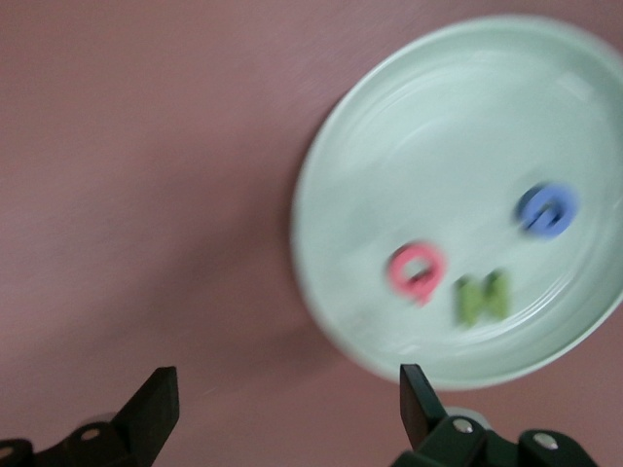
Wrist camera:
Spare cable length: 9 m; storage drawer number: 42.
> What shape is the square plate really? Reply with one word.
Round
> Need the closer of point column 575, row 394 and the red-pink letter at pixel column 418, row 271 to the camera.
The red-pink letter at pixel column 418, row 271
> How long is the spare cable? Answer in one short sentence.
The spare cable is 9 m long.
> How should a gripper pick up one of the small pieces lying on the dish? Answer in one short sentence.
Pinch it gently by its sides without pressing down hard on the dish.
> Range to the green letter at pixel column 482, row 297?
9.2 inches
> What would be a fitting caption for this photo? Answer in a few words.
Gripper approaching colourful letters
